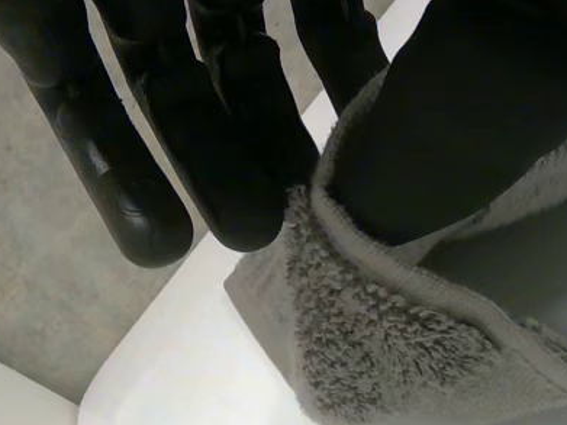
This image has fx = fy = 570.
The camera is separated from point (29, 348) by 64.4 centimetres.
Along the camera's viewing axis, point (12, 392) is 58.6 centimetres out.
The estimated depth of point (290, 77) from the camera is 67.8 centimetres.
Point (41, 302) and point (290, 77) are 38.1 centimetres apart.
The distance from the camera to point (39, 331) comes out to 64.3 centimetres.
Judging by eye, point (183, 263) is 66.7 centimetres from the camera.
In camera coordinates, point (116, 302) has a depth of 66.2 centimetres.
Measured in 3D, the distance from point (29, 348) to point (12, 392) is 6.6 centimetres.
